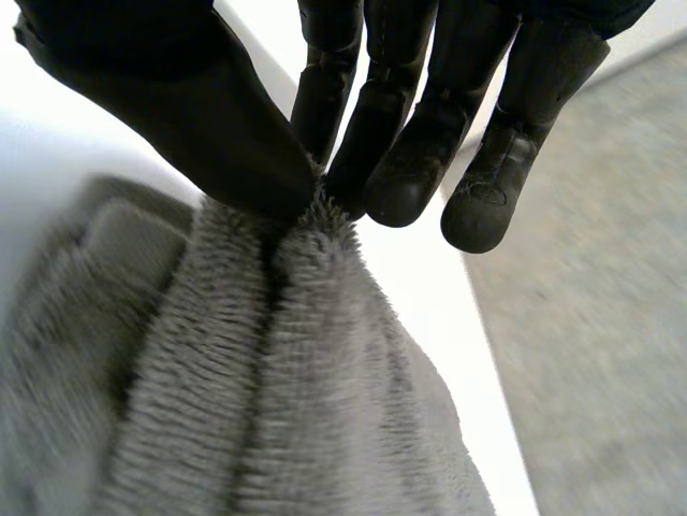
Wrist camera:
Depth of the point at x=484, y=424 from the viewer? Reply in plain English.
The photo places the point at x=484, y=424 at a depth of 487 millimetres.
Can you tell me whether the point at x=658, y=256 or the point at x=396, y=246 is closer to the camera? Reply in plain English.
Weighing the point at x=658, y=256 against the point at x=396, y=246 for camera distance, the nearer is the point at x=396, y=246.
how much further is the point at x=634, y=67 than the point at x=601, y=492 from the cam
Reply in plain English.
The point at x=634, y=67 is more remote from the camera than the point at x=601, y=492 by 227 millimetres.
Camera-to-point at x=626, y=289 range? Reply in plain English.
From the lens, the point at x=626, y=289 is about 601 millimetres away.
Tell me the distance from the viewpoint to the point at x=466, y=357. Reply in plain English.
From the viewpoint of this photo, the point at x=466, y=357 is 531 millimetres away.
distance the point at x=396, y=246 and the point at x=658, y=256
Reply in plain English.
The estimated distance from the point at x=658, y=256 to the point at x=396, y=246 is 417 millimetres.
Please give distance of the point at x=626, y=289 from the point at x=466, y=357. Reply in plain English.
The distance from the point at x=626, y=289 to the point at x=466, y=357 is 273 millimetres.
